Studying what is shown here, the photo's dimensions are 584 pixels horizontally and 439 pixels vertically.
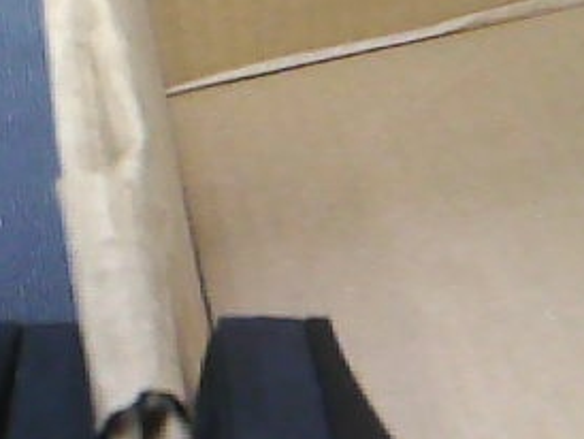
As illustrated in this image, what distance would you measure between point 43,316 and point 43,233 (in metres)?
0.034

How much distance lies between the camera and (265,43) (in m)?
0.330

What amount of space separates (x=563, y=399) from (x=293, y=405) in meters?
0.224

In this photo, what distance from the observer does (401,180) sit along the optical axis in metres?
0.326

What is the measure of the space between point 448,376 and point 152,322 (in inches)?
8.51

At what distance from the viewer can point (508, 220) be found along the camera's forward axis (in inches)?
12.75

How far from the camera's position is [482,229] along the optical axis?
322 mm

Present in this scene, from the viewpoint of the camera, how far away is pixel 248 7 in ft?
1.004

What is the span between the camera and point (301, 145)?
12.78 inches

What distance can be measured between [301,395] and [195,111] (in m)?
0.239

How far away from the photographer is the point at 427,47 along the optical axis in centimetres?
34.9

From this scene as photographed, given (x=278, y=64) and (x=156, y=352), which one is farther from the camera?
(x=278, y=64)

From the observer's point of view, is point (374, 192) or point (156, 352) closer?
point (156, 352)

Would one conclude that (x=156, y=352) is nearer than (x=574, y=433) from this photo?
Yes

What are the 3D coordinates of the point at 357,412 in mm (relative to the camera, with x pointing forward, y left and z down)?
(94, -5, 16)

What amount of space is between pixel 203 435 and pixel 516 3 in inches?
11.07

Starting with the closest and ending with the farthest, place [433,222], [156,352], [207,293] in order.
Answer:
[156,352]
[207,293]
[433,222]

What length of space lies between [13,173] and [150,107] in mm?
322

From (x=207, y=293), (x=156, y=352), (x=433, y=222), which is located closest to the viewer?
(x=156, y=352)

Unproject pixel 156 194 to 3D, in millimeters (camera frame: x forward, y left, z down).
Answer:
(102, 13, -2)

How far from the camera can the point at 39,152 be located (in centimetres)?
41.7

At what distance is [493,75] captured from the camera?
34.1cm

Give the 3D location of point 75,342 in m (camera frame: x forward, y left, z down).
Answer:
(0.099, 0.020, 0.012)
